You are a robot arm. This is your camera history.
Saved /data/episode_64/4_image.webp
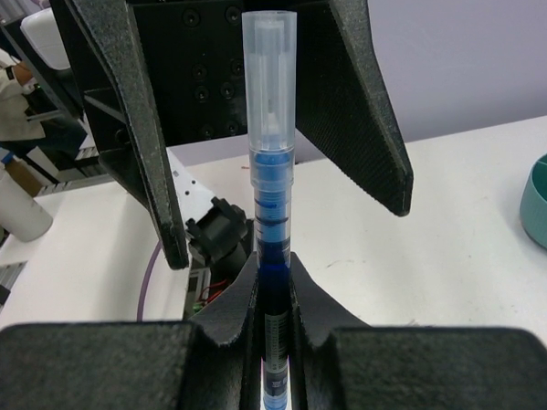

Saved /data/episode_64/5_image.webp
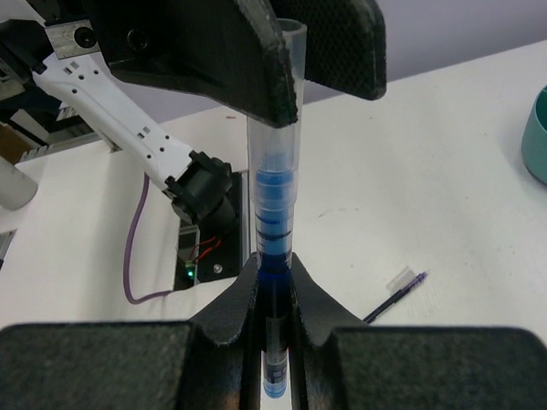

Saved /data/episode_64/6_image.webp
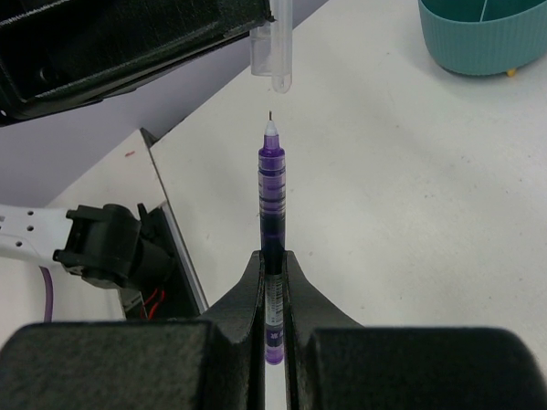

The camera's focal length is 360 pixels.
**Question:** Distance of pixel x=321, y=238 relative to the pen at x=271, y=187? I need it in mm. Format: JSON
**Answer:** {"answer_mm": 310}

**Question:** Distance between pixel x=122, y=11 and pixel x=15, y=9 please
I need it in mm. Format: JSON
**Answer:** {"answer_mm": 34}

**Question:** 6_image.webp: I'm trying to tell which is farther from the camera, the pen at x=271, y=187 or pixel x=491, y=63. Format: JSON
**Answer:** {"answer": "pixel x=491, y=63"}

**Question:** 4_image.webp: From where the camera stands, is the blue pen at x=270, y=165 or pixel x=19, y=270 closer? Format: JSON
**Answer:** {"answer": "blue pen at x=270, y=165"}

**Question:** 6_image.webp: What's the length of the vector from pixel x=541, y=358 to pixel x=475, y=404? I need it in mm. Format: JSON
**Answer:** {"answer_mm": 351}

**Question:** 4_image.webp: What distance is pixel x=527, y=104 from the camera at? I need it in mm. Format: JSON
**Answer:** {"answer_mm": 713}

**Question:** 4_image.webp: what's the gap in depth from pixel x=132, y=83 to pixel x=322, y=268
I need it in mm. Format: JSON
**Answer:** {"answer_mm": 482}

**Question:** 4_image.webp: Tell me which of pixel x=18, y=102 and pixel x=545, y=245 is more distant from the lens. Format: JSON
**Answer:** {"answer": "pixel x=18, y=102"}

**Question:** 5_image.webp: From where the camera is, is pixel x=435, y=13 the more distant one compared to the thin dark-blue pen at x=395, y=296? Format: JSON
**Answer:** {"answer": true}

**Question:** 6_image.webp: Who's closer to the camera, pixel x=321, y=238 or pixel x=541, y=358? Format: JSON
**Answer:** {"answer": "pixel x=541, y=358"}

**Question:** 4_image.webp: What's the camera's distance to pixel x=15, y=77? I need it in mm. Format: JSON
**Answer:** {"answer_mm": 1245}

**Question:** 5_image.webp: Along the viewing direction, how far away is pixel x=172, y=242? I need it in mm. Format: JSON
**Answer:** {"answer_mm": 608}

